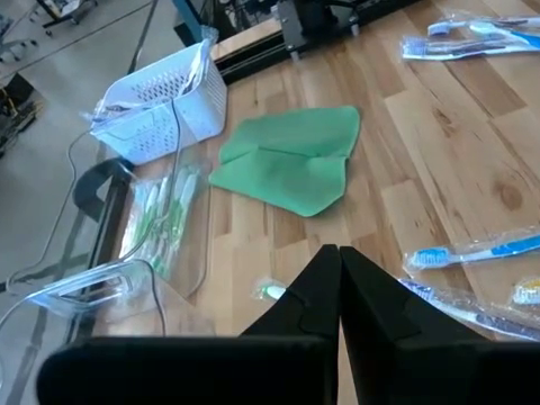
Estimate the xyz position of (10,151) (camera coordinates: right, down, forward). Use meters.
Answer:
(-2.222, -0.440, 3.347)

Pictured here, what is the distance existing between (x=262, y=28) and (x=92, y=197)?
44.2 centimetres

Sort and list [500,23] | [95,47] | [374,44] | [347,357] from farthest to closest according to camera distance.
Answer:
[95,47], [374,44], [500,23], [347,357]

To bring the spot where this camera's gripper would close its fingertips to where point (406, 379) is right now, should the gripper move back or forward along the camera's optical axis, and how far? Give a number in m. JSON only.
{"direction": "back", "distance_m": 0.056}

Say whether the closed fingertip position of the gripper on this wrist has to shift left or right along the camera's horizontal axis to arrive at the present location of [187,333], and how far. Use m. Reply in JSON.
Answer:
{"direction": "left", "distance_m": 0.104}

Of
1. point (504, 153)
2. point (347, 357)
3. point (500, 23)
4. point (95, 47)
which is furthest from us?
point (95, 47)

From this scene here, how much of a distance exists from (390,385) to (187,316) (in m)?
0.362

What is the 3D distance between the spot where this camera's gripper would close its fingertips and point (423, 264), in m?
0.224

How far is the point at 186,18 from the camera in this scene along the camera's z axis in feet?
5.319

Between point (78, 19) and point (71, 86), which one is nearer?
point (71, 86)

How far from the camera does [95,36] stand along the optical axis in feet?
14.320

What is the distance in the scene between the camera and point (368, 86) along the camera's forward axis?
0.493 m

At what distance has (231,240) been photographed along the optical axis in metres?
0.432

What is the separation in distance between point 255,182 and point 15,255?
2.396 metres

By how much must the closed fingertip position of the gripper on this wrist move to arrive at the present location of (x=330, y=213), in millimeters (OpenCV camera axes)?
(45, -8, 285)

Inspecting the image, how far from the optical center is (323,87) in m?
0.536

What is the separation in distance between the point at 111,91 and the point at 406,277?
0.558 m

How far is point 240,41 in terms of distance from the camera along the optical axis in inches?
28.83

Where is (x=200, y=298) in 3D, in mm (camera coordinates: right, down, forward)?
(-73, 104, 400)

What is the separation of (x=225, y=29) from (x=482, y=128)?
206.2cm

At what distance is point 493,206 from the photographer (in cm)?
31.3

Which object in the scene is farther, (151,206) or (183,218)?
(151,206)

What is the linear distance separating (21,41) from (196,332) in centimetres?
594.9

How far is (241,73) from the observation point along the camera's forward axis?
2.138 feet

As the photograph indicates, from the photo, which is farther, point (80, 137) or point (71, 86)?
point (71, 86)

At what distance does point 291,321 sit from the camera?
0.208 ft

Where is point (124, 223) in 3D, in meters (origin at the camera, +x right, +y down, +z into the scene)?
(-0.206, 0.030, 0.541)
